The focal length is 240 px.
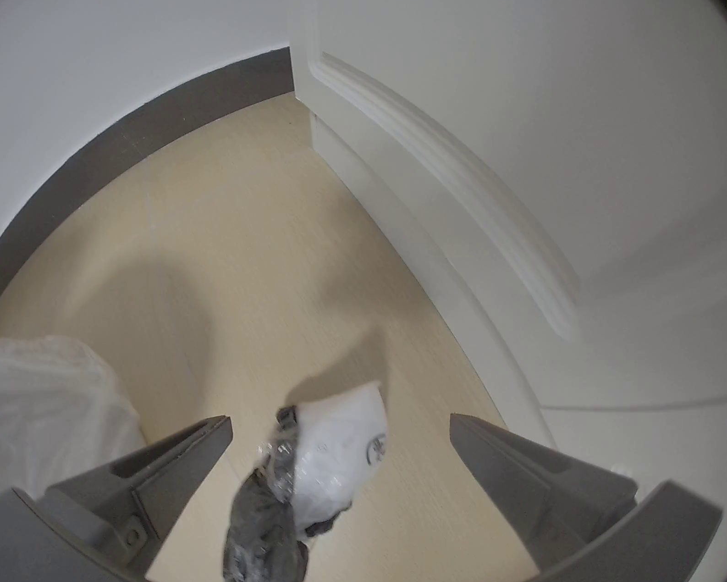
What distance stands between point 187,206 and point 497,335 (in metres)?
0.391

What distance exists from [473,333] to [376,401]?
4.44 inches

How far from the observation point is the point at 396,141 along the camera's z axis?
15.0cm

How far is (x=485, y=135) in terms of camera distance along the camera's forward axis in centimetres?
9.8

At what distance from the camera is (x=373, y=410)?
14.2cm

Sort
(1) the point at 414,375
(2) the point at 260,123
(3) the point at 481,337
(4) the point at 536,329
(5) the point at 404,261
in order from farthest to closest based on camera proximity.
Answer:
(2) the point at 260,123 > (5) the point at 404,261 > (1) the point at 414,375 > (3) the point at 481,337 > (4) the point at 536,329

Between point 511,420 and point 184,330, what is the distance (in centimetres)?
35.7

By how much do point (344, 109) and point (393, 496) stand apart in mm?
358

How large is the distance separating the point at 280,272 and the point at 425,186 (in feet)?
0.568

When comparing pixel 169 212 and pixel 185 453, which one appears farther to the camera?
pixel 169 212

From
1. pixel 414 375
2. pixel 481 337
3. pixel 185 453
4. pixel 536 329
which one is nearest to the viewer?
pixel 185 453

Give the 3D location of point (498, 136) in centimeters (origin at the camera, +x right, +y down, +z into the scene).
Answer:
(6.3, -7.1, 9.2)

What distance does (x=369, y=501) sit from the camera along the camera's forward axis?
18.1 cm

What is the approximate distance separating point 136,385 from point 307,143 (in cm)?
40.4

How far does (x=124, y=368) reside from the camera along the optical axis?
0.187 metres

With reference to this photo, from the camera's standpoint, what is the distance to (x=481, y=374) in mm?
223

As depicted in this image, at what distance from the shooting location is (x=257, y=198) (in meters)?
0.283

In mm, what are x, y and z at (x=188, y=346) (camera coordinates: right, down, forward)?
(-187, 58, 210)

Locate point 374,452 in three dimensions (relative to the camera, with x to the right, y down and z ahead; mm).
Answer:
(10, 108, 140)

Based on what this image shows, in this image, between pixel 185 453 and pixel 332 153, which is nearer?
pixel 185 453

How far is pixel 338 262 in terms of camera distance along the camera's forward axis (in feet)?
0.865

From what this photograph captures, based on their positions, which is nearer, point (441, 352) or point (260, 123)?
point (441, 352)

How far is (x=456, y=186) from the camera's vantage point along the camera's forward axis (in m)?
0.131
